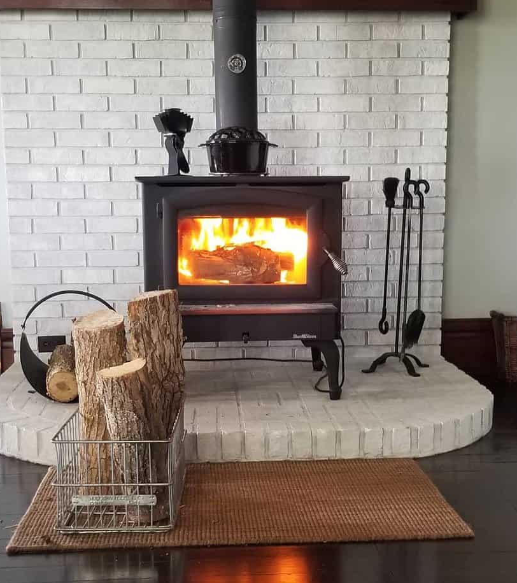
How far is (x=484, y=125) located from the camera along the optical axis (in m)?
3.35

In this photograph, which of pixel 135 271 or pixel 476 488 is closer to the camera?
pixel 476 488

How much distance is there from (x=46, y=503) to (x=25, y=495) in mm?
116

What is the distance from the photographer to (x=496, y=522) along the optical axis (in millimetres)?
1962

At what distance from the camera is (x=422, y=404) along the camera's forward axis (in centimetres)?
262

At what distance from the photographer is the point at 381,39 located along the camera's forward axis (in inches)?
126

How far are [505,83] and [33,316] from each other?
2.36 metres

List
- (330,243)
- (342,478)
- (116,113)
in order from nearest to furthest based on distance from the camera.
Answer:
1. (342,478)
2. (330,243)
3. (116,113)

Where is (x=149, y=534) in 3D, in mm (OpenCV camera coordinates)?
(-279, 621, 1872)

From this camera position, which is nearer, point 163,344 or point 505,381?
point 163,344

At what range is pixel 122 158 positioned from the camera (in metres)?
3.19

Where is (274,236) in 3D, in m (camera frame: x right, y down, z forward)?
(0.06, -0.21, 2.76)

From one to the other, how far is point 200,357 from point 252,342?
24 centimetres

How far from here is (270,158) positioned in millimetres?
3226

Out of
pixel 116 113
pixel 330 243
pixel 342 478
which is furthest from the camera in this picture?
pixel 116 113

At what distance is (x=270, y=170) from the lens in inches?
127

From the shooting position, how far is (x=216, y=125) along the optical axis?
2936 mm

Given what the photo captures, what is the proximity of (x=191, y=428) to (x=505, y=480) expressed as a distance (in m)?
0.98

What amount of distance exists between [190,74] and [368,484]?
1907 millimetres

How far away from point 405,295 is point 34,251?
1625mm

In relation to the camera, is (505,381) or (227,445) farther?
(505,381)

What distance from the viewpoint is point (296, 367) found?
3175 millimetres

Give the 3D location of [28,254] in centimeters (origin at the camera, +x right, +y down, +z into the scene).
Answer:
(-100, -16, 320)
